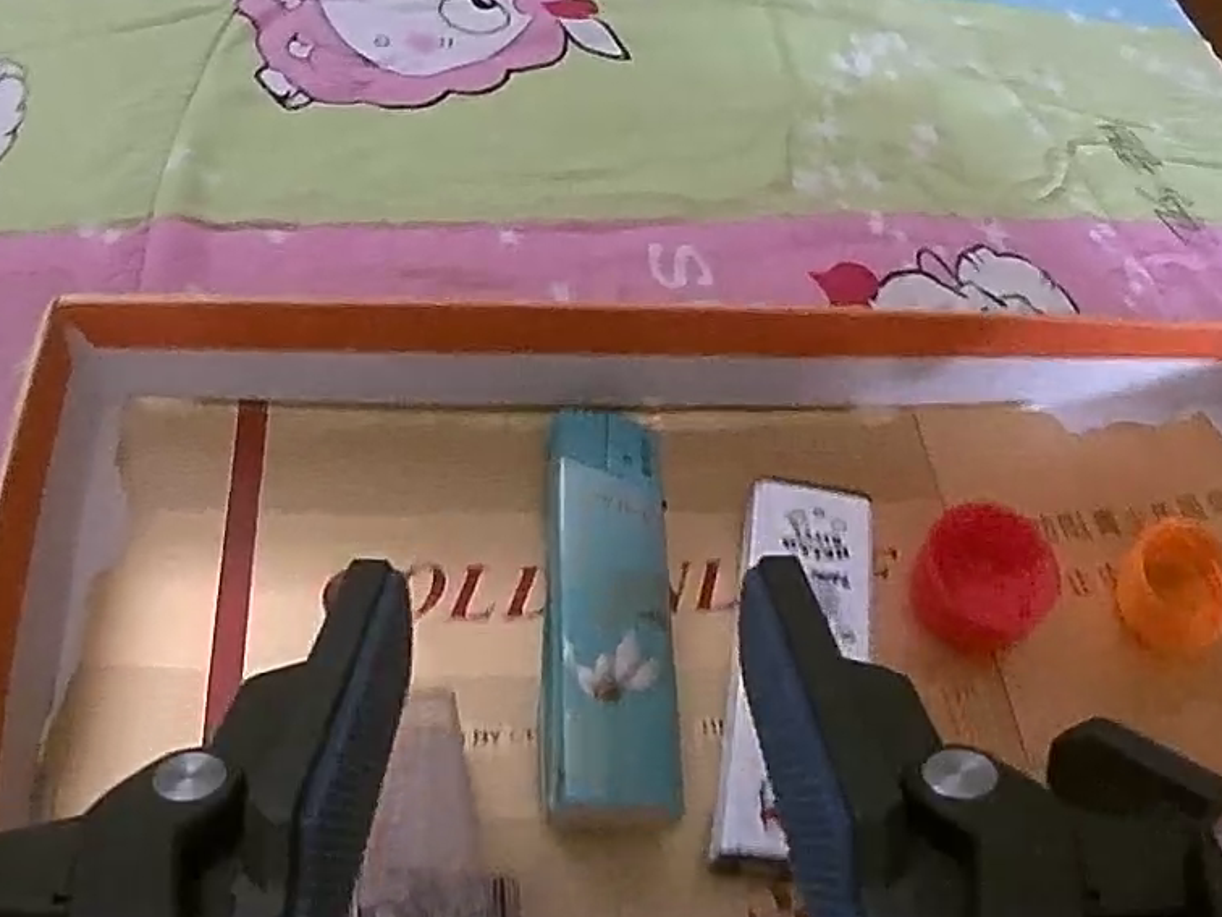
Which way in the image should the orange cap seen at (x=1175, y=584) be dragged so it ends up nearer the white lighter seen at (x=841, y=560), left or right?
Left

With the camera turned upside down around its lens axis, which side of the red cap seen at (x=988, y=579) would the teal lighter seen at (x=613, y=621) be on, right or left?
Right

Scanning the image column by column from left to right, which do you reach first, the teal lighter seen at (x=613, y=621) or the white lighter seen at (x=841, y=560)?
The teal lighter

